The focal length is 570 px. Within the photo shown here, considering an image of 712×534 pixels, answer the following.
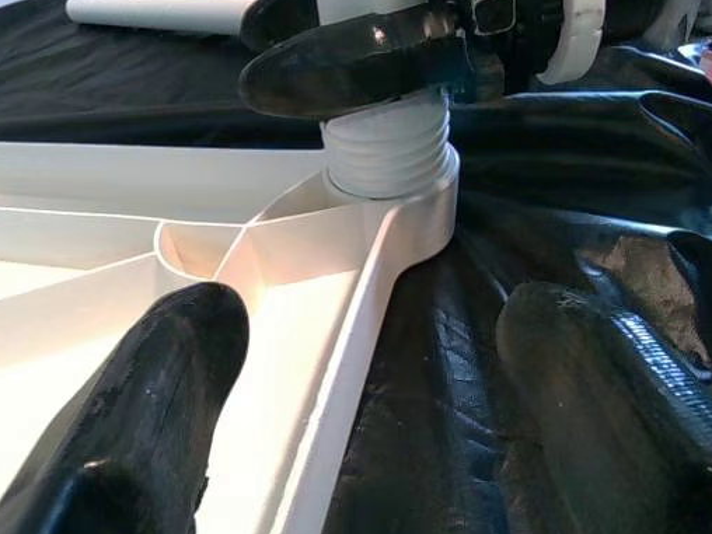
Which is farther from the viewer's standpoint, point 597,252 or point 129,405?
point 597,252

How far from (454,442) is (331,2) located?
0.428 ft

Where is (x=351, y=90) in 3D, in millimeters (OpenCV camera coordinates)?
(-1, -50, 158)

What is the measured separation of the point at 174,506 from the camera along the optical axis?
0.226ft

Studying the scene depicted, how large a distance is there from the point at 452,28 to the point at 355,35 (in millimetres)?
27

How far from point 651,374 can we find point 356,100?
0.381ft

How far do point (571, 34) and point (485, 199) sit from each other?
86 millimetres

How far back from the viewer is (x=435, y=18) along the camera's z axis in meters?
0.155

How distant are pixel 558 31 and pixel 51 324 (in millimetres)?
192

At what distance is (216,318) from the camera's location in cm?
8.8

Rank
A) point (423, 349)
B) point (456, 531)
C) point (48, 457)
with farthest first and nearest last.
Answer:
point (423, 349) → point (456, 531) → point (48, 457)

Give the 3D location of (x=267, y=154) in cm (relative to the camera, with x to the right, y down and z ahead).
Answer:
(-3.5, -4.4, 22.2)

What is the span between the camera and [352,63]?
0.153 metres

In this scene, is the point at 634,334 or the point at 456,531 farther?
the point at 456,531

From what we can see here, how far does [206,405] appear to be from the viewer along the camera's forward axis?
3.25 inches

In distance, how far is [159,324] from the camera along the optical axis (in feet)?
0.257

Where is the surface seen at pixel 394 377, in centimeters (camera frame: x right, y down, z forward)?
(1.2, 3.4, 17.8)

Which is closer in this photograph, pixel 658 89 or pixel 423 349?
pixel 423 349

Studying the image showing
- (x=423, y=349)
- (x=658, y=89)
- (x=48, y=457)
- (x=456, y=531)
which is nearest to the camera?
(x=48, y=457)

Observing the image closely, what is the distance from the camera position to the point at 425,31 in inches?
6.08

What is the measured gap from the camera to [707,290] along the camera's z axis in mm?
201

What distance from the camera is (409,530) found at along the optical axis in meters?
0.146

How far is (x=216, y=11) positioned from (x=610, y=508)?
424 millimetres
